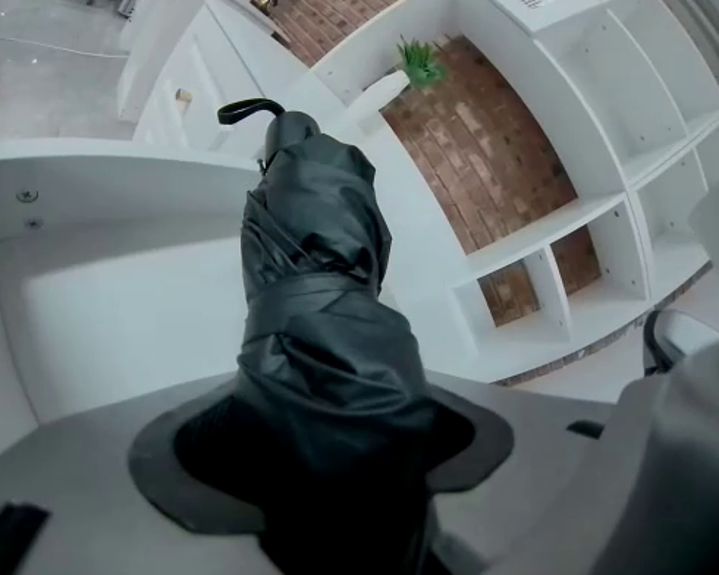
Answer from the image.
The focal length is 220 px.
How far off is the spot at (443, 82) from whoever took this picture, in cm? 59.4 cm.
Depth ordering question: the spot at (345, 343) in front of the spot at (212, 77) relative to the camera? Yes.
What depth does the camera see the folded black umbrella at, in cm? 9.0 cm.
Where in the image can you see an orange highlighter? Orange highlighter not visible.
